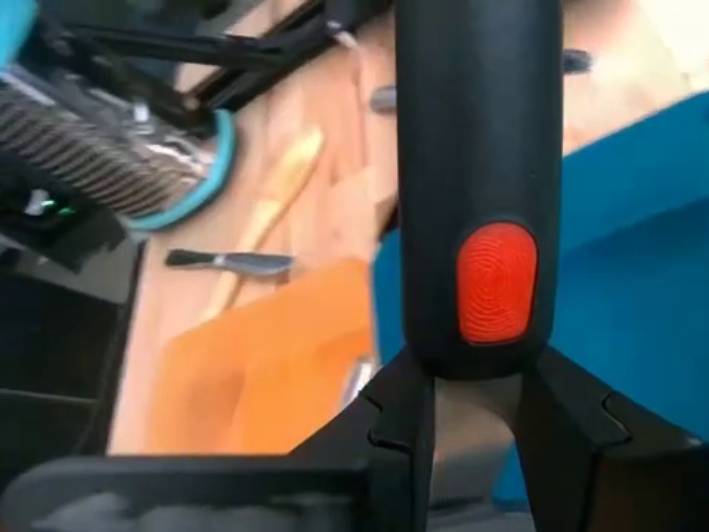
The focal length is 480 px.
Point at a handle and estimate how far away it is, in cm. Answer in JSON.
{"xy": [477, 64], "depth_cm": 6.9}
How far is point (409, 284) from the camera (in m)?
0.082
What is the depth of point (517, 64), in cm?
6.9
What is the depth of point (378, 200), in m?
0.370
